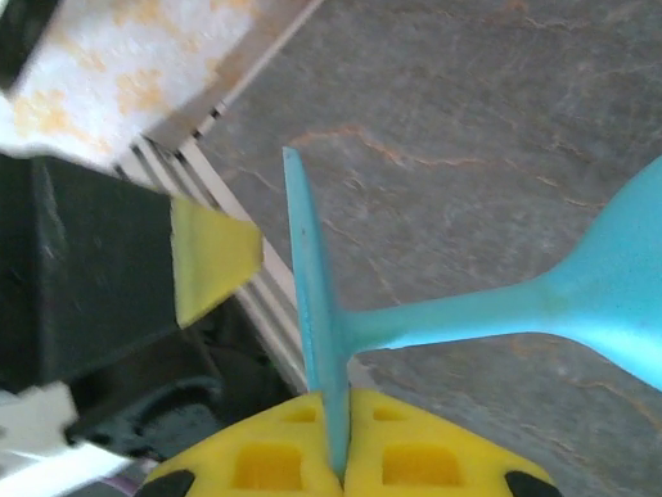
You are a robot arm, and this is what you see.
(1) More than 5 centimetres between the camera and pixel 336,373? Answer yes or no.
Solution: Yes.
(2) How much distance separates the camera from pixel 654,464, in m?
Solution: About 0.26 metres.
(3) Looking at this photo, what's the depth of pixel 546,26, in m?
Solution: About 0.35 metres.
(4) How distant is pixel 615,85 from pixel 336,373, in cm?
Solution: About 33 centimetres.
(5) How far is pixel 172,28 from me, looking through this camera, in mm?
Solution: About 493 millimetres.
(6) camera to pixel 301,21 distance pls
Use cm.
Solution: About 48 centimetres.
